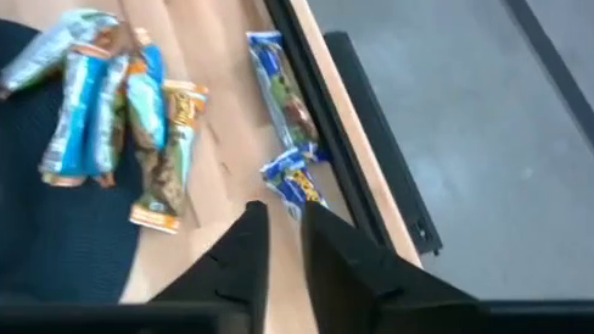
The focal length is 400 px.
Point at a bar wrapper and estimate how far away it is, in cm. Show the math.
Position in the image: (157, 207)
Opposite edges: (152, 227), (190, 83)
Apparent size = √((190 - 152)² + (227 - 83)²) = 149 px
Real size ≈ 13.0 cm
Distance from the camera = focal length · real size / apparent size = 400 · 13.0 / 149 = 34.9 cm
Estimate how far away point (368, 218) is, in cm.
33.3
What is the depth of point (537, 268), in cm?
117.1
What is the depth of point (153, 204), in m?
0.326
